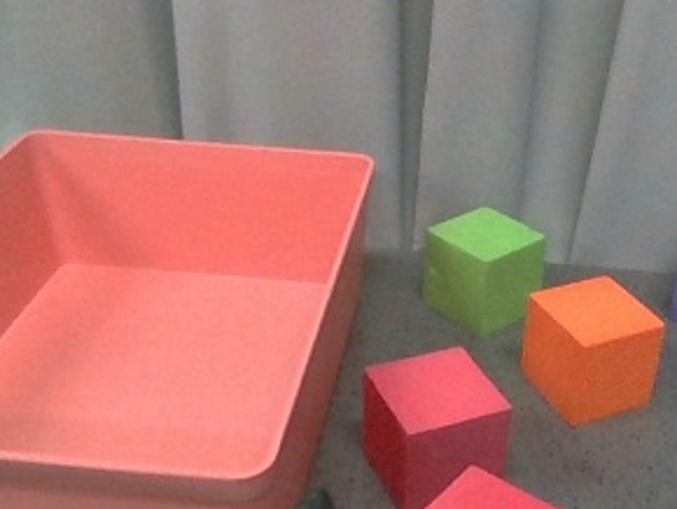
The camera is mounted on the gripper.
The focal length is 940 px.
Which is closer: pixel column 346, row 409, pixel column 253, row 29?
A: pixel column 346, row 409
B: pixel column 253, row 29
A: pixel column 346, row 409
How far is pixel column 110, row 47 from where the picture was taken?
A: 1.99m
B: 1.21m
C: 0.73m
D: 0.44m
C: 0.73m
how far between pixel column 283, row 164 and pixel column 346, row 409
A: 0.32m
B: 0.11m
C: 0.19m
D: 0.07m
C: 0.19m
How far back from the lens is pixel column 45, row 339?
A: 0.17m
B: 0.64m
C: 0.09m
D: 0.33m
B: 0.64m
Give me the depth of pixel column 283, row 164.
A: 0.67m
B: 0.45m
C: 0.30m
A: 0.67m
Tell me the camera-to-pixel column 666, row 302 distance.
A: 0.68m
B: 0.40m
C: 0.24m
A: 0.68m
